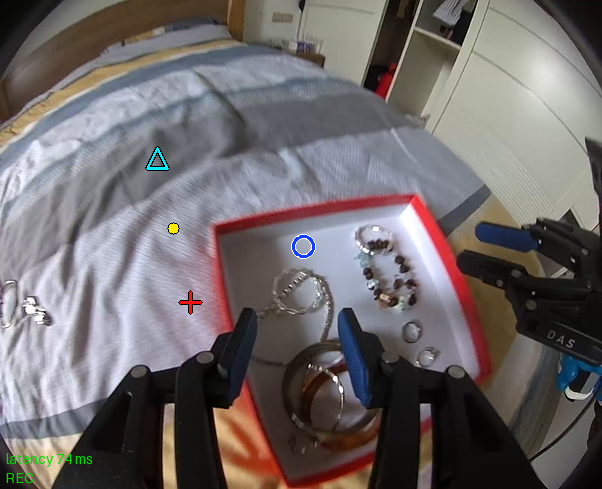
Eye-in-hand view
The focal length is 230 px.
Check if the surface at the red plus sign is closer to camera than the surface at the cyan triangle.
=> yep
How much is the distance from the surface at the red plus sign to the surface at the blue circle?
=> ~110 mm
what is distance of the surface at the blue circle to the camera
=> ~209 mm
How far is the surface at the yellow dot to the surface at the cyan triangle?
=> ~126 mm
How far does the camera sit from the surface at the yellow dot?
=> ~195 mm
